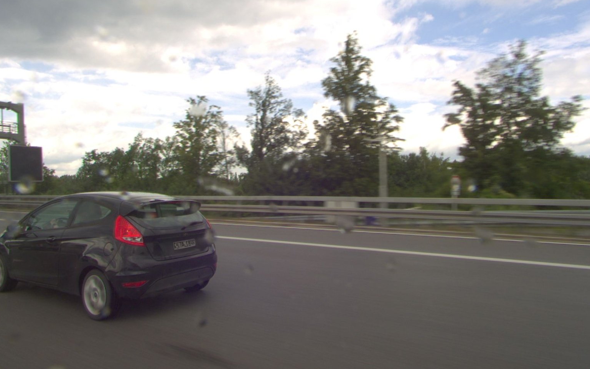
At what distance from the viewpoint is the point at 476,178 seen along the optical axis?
26.0 m

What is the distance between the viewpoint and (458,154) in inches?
1096

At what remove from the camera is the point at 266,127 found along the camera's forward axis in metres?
46.1

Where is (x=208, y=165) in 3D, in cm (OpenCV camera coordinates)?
(-942, -198, 4051)

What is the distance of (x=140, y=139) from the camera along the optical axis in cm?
5598

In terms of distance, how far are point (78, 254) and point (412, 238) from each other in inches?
379

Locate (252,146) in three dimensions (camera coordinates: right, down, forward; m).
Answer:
(-4.97, -4.30, 44.38)

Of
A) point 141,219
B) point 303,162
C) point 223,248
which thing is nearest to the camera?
point 223,248

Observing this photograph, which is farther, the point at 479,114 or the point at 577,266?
the point at 479,114

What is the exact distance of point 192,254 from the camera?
141 inches

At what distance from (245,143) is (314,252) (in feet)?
122

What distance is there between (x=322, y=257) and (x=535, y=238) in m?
7.33

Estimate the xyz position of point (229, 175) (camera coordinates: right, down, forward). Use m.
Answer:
(-8.16, -1.05, 46.44)

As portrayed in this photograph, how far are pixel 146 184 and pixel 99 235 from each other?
39618 mm

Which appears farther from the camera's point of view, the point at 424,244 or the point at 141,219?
the point at 424,244

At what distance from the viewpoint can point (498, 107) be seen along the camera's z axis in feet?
97.5

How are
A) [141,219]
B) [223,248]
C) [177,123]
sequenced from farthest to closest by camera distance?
[177,123] → [141,219] → [223,248]

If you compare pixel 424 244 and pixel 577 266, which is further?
pixel 424 244

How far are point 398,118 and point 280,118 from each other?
17.7 meters

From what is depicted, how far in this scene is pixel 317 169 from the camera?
101 feet

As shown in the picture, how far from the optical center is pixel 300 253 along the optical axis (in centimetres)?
902

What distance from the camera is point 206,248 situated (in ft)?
12.4

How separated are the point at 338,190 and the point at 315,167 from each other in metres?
2.57
